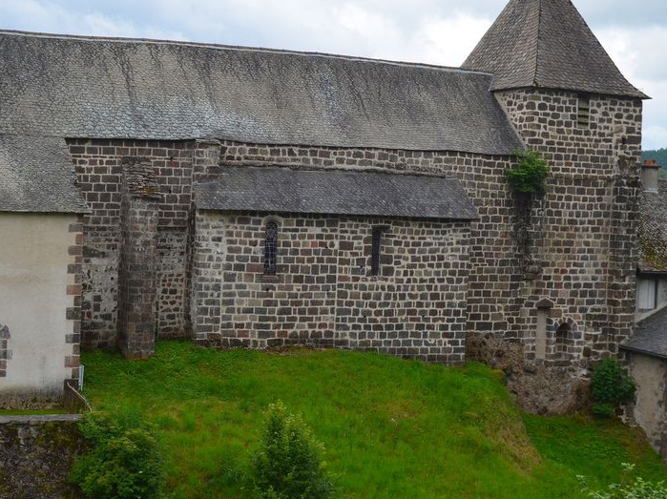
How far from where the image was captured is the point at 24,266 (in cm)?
2427

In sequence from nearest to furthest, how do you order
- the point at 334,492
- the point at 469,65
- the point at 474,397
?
the point at 334,492 → the point at 474,397 → the point at 469,65

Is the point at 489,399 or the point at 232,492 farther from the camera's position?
the point at 489,399

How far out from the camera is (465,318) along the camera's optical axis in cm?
3254

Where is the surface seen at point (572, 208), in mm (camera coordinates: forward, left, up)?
(34750, -7779, 1342)

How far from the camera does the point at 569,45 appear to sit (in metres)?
35.8

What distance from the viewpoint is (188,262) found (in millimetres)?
29674

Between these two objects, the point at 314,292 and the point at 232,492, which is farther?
the point at 314,292

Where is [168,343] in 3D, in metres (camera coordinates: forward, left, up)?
(28.96, 4.56, -2.61)

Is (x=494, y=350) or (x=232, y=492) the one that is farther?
(x=494, y=350)

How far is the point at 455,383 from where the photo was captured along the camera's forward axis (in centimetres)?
2980

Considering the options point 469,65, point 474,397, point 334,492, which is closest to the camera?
point 334,492

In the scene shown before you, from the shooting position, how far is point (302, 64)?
34100mm

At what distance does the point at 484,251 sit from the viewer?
111 ft

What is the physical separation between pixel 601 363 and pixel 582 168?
644 cm

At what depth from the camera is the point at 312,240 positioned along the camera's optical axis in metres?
30.1

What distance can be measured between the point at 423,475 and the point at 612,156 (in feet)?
50.3

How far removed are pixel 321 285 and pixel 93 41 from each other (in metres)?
10.2

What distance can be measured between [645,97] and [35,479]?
24.0 m

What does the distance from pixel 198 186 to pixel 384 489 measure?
34.4ft

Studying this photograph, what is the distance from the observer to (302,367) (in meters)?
28.6

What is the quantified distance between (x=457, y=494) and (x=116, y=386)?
28.1 feet

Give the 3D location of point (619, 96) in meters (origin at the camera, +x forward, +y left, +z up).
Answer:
(35.24, -9.46, 5.05)
